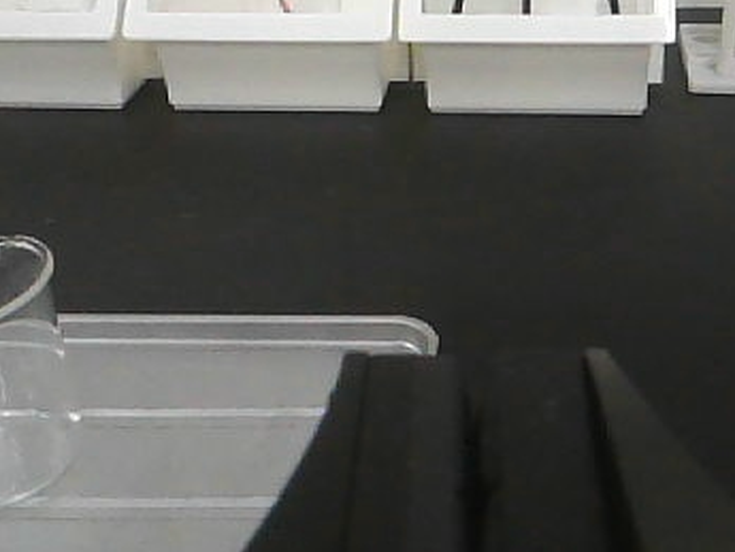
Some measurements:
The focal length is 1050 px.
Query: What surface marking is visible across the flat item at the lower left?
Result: Pale horizontal lines
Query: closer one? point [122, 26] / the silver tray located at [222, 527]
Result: silver tray located at [222, 527]
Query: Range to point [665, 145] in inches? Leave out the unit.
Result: 22.5
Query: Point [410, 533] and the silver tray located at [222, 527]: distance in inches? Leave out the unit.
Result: 10.6
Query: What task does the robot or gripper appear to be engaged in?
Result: Possibly handling tabletop containers
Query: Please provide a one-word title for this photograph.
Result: Workbench
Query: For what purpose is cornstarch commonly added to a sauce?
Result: Cornstarch is commonly added to thicken a sauce.
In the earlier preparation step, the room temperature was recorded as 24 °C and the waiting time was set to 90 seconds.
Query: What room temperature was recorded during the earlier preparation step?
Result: The recorded room temperature was 24 °C.
